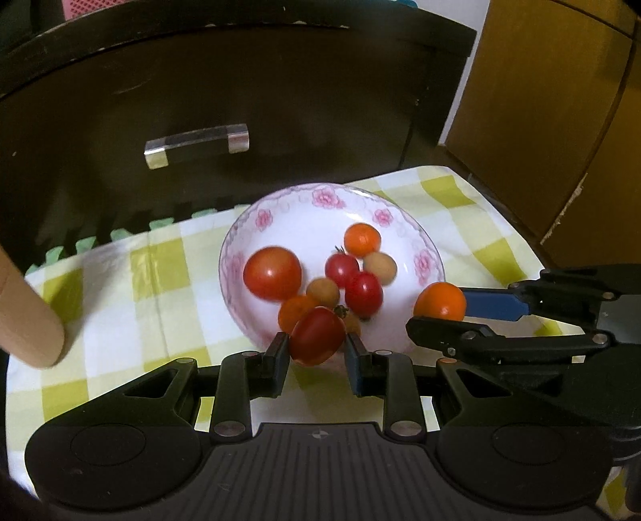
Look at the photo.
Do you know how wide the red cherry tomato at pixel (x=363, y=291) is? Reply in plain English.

I'd estimate 3.1 centimeters.

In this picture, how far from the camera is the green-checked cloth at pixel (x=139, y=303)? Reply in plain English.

22.2 centimeters or so.

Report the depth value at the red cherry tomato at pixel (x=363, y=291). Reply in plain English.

Somewhere near 21.8 centimeters.

